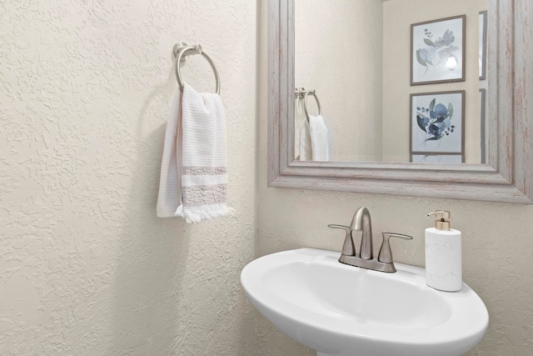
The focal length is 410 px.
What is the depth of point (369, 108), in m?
1.160
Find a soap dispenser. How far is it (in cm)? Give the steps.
Position in the image: (443, 254)
Endpoints: (440, 210), (445, 291)
Size in the image = sqrt((445 - 440)^2 + (291 - 210)^2) = 81 px
Actual size: about 18.0 cm
Distance from the camera = focal length * actual size / size in the image = 410 * 18.0 / 81 = 91.1 cm
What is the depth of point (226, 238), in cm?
122.5
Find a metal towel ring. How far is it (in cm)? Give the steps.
Position in the image: (181, 58)
Endpoints: (174, 47), (219, 83)
Size in the image = sqrt((219 - 174)^2 + (83 - 47)^2) = 58 px
Actual size: about 14.1 cm
Distance from the camera = focal length * actual size / size in the image = 410 * 14.1 / 58 = 99.7 cm
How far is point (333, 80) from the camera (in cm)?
122.2
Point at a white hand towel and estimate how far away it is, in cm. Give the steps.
Position in the image: (195, 158)
Endpoints: (190, 222), (198, 93)
Size in the image = sqrt((198 - 190)^2 + (222 - 93)^2) = 129 px
Actual size: about 31.0 cm
Distance from the camera = focal length * actual size / size in the image = 410 * 31.0 / 129 = 98.5 cm
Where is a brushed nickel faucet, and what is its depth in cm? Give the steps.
Position in the image: (366, 244)
Endpoints: (335, 224), (392, 272)
Size in the image = sqrt((392 - 335)^2 + (272 - 224)^2) = 75 px
Actual size: about 19.2 cm
Distance from the camera = focal length * actual size / size in the image = 410 * 19.2 / 75 = 105.0 cm
